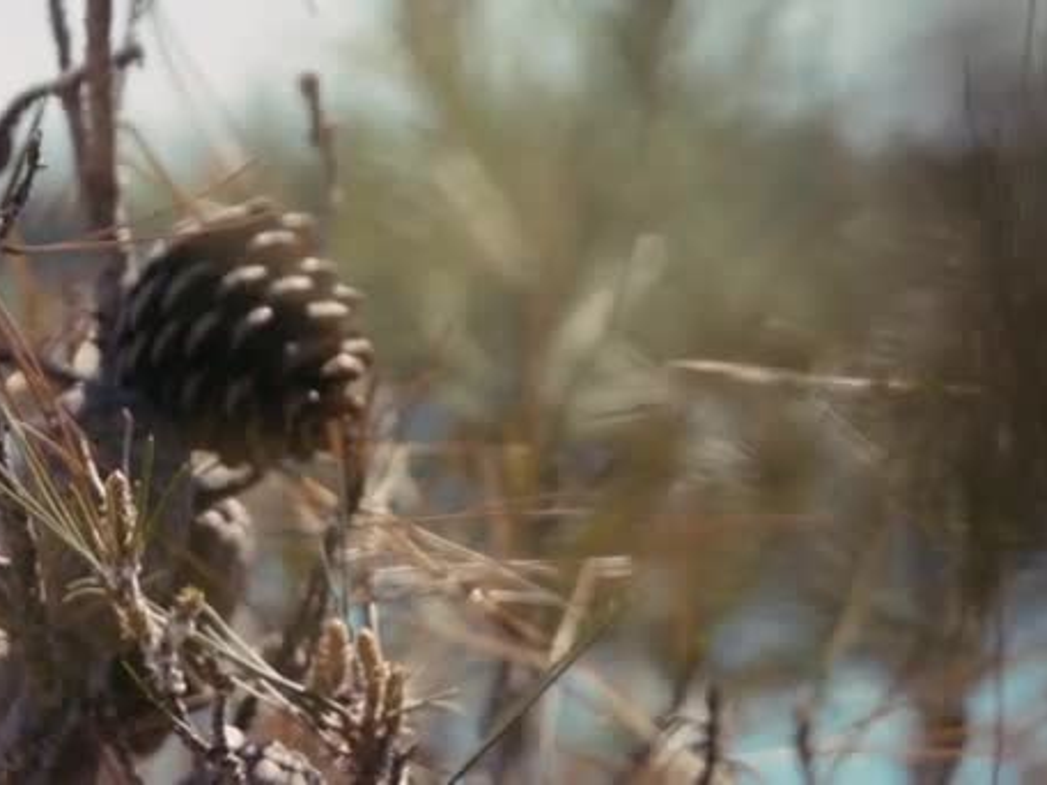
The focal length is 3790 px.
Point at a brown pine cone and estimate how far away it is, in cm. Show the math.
Position in the image: (246, 338)
Edges: (175, 235), (324, 448)
Apparent size = √((324 - 175)² + (448 - 235)²) = 260 px
Physical size ≈ 7.0 cm
Depth = focal length × physical size / apparent size = 3790 × 7.0 / 260 = 102.0 cm
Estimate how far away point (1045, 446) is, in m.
0.983
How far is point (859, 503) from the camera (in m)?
1.110
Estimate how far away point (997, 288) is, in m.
0.963
